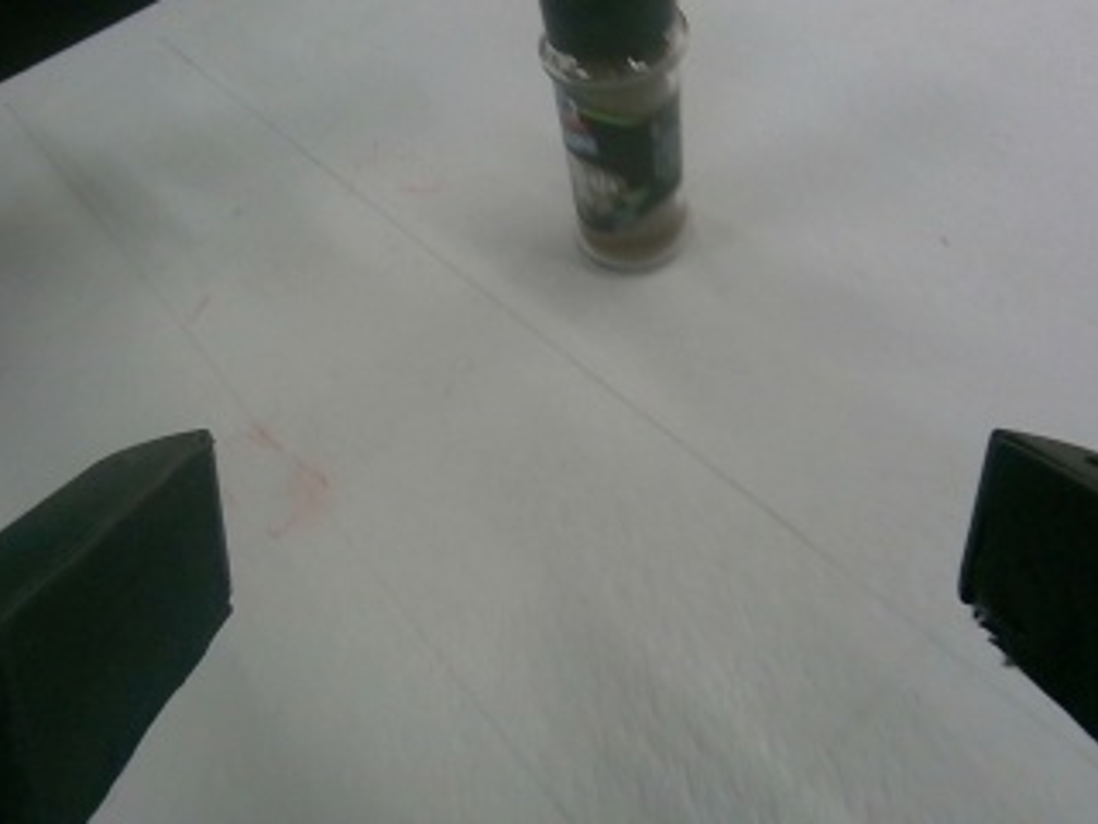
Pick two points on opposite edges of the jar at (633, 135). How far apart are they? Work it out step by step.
Physical size ≈ 3.6 cm
Opposite edges: (564, 135), (681, 135)
Apparent size = 681 - 564 = 117 px
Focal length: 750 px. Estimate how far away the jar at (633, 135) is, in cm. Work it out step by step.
Depth = focal length * physical size / apparent size = 750 * 3.6 / 117 = 23.1 cm
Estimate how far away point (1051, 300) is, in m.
0.228
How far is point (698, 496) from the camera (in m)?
0.213
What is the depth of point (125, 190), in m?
0.358
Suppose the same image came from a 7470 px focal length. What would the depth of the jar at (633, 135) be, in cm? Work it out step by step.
Depth = focal length * physical size / apparent size = 7470 * 3.6 / 117 = 229.8 cm
